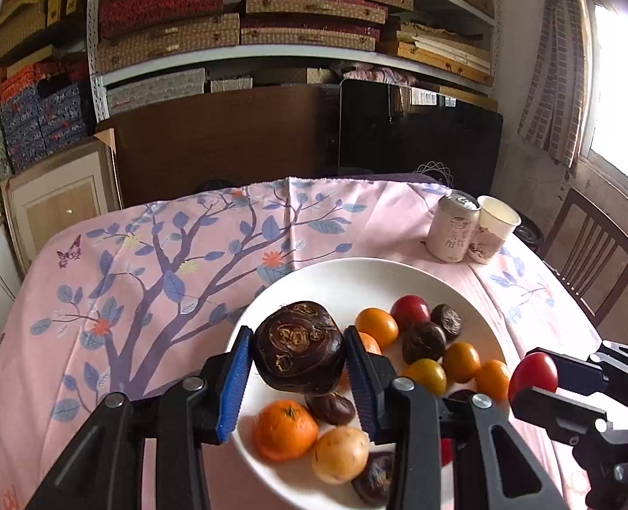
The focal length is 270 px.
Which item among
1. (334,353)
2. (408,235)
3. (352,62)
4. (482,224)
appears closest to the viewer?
(334,353)

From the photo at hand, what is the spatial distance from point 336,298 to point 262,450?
0.550 feet

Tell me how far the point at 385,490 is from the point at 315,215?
1.180 ft

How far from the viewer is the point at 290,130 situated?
3.108ft

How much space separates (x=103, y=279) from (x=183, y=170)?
0.742 meters

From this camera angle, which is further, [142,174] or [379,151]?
[379,151]

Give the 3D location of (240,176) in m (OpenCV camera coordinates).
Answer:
(-0.280, -0.307, 0.985)

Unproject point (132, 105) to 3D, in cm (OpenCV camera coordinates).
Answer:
(-67.1, -58.0, 72.4)

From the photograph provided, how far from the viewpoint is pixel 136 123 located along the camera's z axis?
2.423 ft

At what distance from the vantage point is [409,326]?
0.227 metres

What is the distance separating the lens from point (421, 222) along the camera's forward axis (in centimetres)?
42.2

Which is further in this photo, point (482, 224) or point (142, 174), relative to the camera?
point (142, 174)

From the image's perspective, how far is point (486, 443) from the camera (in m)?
0.047

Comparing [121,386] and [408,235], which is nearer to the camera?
[121,386]

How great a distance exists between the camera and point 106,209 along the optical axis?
2.547 feet

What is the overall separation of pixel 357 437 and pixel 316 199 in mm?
369

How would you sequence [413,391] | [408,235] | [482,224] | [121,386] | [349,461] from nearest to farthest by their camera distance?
[413,391], [349,461], [121,386], [482,224], [408,235]

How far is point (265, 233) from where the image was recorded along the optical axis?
0.364 meters

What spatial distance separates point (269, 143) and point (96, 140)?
673 millimetres

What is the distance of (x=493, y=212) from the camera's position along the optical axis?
0.332 meters

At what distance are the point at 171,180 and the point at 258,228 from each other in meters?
0.744

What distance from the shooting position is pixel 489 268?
1.130 ft

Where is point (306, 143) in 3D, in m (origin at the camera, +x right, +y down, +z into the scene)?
(-0.026, -0.438, 0.995)
